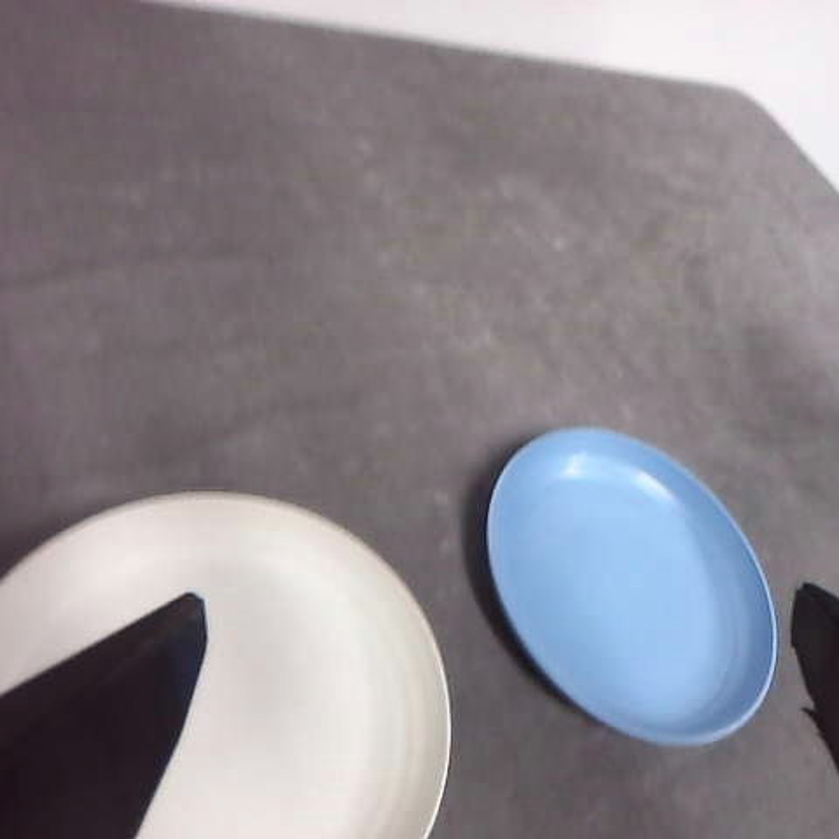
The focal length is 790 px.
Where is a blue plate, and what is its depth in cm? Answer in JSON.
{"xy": [630, 581], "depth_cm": 49.5}
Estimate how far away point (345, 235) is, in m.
0.574
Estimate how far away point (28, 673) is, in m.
0.327
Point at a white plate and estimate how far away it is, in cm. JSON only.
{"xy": [261, 673], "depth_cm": 36.9}
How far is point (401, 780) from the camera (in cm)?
36.4
